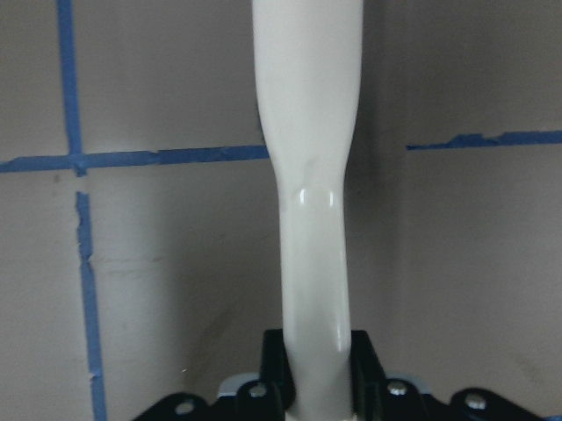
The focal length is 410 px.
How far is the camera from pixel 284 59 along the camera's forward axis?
14.2 cm

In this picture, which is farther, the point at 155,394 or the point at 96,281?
the point at 155,394

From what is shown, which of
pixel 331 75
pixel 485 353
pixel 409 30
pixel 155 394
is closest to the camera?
pixel 331 75

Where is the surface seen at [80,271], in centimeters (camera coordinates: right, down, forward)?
(-14.9, 4.4, 29.5)

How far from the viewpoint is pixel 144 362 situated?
31.3 centimetres

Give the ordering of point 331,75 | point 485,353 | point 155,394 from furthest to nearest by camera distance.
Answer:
1. point 485,353
2. point 155,394
3. point 331,75

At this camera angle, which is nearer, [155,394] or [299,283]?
[299,283]

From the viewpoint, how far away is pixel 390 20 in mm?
287

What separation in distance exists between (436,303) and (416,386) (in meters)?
0.23

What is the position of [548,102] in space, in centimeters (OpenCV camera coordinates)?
(19.2, -8.0, 30.2)

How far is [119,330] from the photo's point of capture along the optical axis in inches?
12.03

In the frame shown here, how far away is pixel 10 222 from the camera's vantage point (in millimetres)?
289

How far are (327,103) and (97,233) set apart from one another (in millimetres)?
216

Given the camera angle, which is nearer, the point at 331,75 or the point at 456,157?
the point at 331,75

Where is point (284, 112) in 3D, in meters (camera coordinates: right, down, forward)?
(-0.001, -0.034, 0.144)

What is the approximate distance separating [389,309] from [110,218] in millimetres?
222

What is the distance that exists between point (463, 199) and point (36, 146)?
30.8 centimetres

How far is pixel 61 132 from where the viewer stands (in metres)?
0.28

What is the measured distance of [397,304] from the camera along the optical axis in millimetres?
327

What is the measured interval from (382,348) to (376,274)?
0.207ft

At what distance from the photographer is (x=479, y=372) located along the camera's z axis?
1.133 ft

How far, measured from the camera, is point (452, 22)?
11.52 inches
